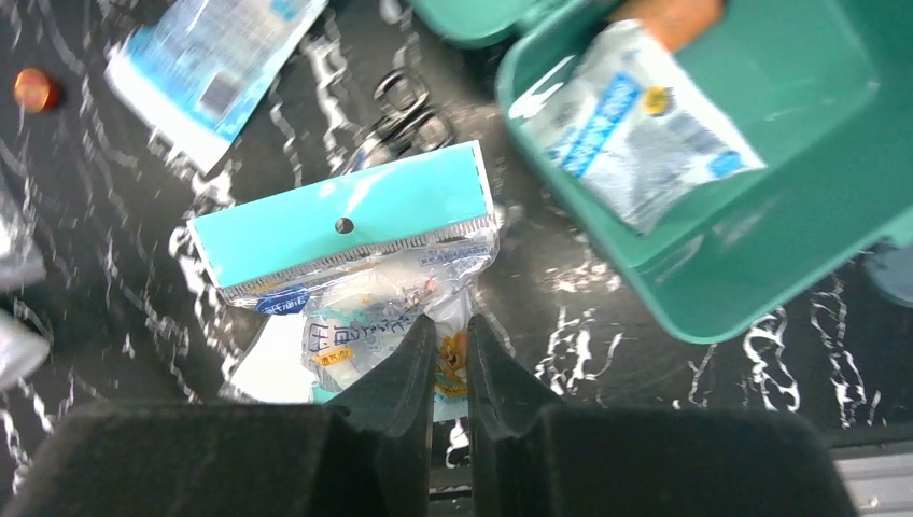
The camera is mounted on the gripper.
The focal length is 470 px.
If a wiper moved rightward across the whole photo, which would it pass later, the teal header card located at x=355, y=249 or the blue-and-white sachet located at x=635, y=119?
Answer: the blue-and-white sachet
Looking from the bottom of the picture upward, is the blue-and-white sachet located at x=635, y=119 seen earlier than the kit?
Answer: no
Sorting by position in the frame with the lowest in the image listed first, which of the kit or the blue-and-white sachet located at x=635, y=119 comes first?
Answer: the kit
When rendering a z-buffer whose values increase with distance from the camera, which has the smaller value, the teal header card located at x=355, y=249 or the kit?
Answer: the teal header card
If the arm swaps the places of the kit and the teal header card located at x=355, y=249, which way does the kit travel in the image, right or left?
Answer: left
If a ripple spread out evenly in all directions from the camera, which object would it pass second, the teal header card located at x=355, y=249 or the kit?
Answer: the kit
